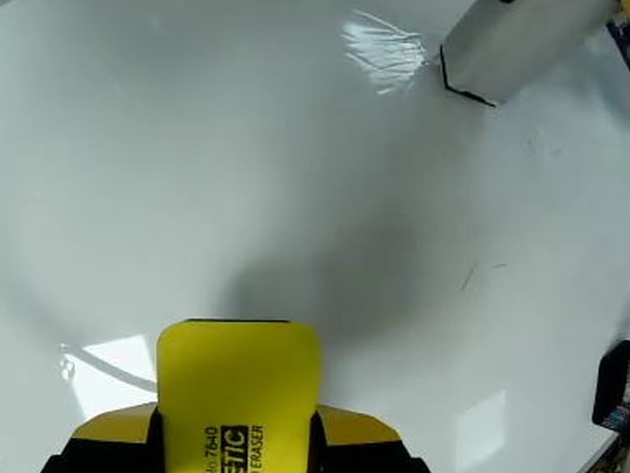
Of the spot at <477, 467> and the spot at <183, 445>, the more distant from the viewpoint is the spot at <477, 467>.
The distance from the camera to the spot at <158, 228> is 16.4 cm.
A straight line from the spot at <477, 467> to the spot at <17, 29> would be 46.6 cm long.
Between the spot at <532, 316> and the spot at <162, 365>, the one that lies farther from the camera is the spot at <532, 316>.
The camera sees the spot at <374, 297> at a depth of 18.7 cm.
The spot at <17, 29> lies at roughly 15.2 cm from the camera.
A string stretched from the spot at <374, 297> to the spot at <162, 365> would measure 12.7 cm.
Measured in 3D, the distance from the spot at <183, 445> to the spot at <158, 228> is 11.4 cm.
